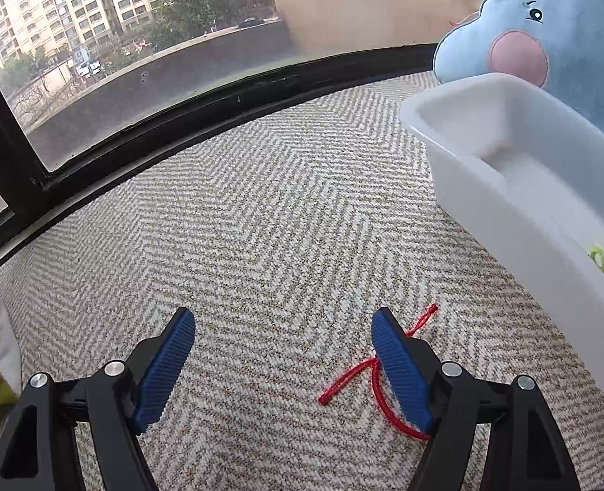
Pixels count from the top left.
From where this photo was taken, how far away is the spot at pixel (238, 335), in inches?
6.0
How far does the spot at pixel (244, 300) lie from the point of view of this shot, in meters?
0.166
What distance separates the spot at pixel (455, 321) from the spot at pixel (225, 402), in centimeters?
13.2
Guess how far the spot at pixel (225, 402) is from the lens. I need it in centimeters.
12.9
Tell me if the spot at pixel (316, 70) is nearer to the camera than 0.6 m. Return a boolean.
true
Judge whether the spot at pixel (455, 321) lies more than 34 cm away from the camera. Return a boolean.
false
